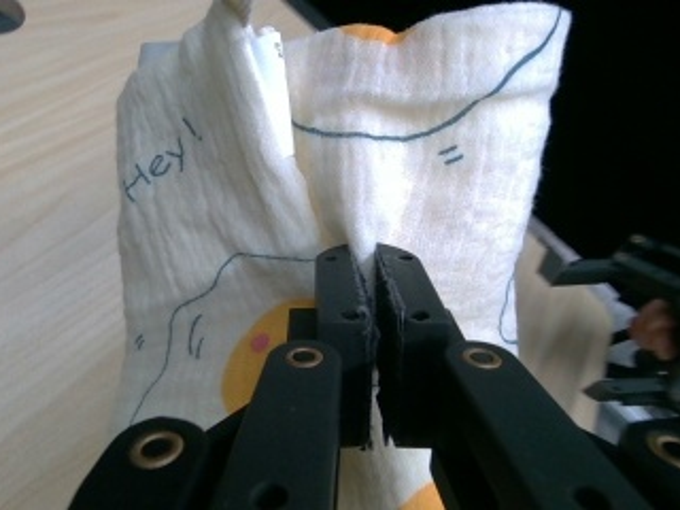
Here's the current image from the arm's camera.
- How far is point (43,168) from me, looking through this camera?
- 10.2 in or so.
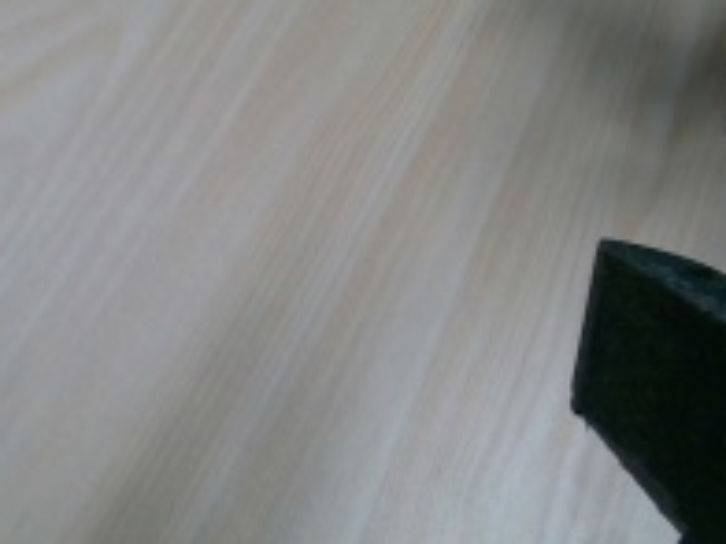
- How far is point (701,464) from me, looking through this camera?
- 3.4 in or so.
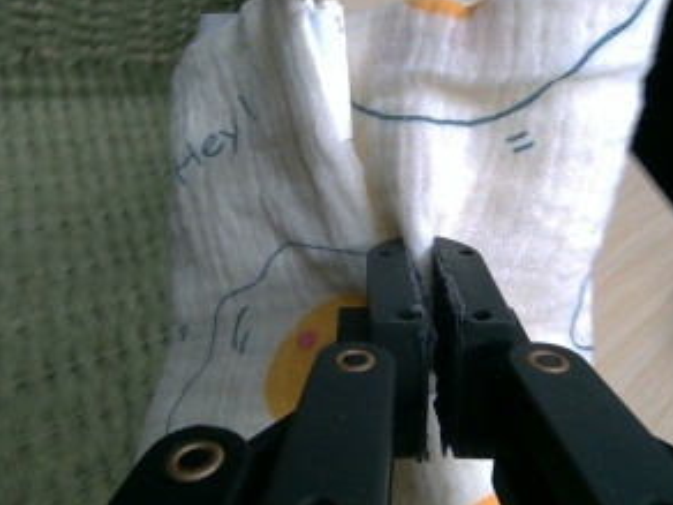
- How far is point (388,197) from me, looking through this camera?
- 4.6 in or so.
